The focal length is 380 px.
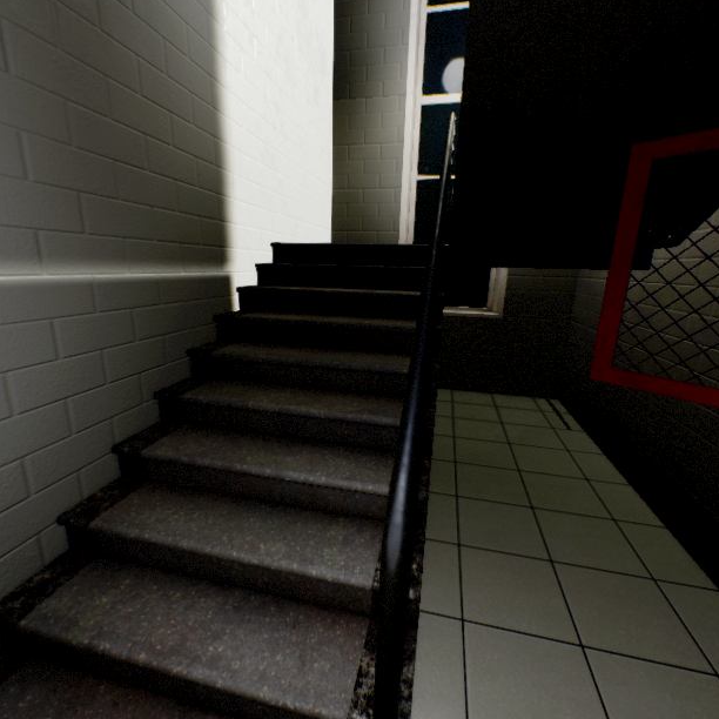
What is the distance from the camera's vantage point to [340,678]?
1140 millimetres

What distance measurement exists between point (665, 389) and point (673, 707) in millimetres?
1194

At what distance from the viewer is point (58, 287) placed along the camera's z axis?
1489 millimetres

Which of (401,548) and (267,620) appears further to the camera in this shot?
(267,620)

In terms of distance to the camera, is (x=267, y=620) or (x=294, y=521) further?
(x=294, y=521)

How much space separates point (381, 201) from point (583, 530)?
13.1 ft

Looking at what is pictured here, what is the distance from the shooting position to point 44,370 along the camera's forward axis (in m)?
1.46

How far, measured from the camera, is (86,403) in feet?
5.40

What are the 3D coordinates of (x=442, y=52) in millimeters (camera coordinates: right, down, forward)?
(952, -3543, 4375)

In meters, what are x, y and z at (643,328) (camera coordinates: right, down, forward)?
(2.17, -0.24, 2.90)

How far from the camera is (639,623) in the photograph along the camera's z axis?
1.75m

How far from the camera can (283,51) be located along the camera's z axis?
323 cm

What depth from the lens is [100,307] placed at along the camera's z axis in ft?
5.52

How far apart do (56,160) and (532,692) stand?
2.75 meters

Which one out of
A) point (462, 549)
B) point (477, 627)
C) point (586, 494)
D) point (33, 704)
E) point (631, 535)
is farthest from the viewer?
point (586, 494)

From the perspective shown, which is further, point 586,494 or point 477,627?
point 586,494

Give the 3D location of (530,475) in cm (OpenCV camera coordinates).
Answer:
(135, 92, 299)

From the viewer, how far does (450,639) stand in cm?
164

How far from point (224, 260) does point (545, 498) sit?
282 cm

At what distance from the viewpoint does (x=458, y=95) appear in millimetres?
4413

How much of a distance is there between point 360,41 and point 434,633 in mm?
5591

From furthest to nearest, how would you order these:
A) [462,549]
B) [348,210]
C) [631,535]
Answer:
[348,210] > [631,535] > [462,549]

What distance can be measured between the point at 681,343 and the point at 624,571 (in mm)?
1447
